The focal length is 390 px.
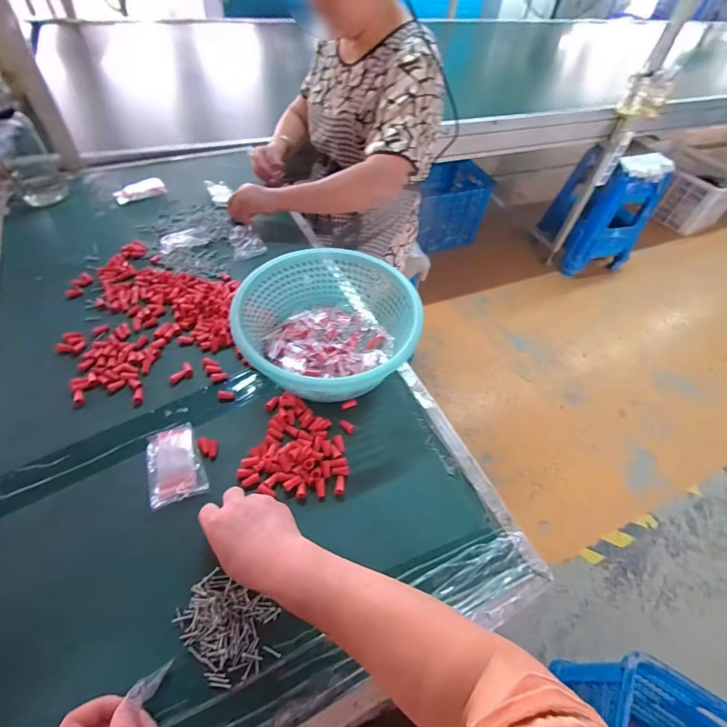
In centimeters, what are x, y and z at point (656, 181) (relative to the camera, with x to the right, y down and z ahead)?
(135.8, -84.3, 179.8)

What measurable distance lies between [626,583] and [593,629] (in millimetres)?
186

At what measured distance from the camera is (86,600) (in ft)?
1.335

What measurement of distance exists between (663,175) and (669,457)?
129.7 cm

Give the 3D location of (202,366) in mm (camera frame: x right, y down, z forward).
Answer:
(-253, 5, 613)

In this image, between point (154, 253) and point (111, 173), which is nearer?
point (154, 253)

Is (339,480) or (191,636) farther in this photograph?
(339,480)

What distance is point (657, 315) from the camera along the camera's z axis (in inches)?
81.18

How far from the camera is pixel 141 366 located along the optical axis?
606 millimetres

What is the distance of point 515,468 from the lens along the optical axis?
4.676ft

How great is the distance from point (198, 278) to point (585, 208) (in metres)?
1.920

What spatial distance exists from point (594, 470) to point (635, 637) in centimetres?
49.9

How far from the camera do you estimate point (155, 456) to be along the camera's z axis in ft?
1.657

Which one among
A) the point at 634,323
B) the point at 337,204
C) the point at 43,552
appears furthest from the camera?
the point at 634,323

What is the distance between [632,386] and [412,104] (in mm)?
1456

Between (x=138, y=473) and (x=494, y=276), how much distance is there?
2.108 meters

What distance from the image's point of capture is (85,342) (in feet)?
2.070

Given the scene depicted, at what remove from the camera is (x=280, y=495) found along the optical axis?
1.620ft

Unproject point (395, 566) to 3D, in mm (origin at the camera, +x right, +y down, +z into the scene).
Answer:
(38, 241, 461)

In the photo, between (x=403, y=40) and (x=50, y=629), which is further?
(x=403, y=40)

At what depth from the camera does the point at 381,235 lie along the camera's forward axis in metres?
1.024

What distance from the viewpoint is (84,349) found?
2.014ft

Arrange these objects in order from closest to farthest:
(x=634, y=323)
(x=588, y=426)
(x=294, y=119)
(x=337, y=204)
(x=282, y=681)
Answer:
1. (x=282, y=681)
2. (x=337, y=204)
3. (x=294, y=119)
4. (x=588, y=426)
5. (x=634, y=323)
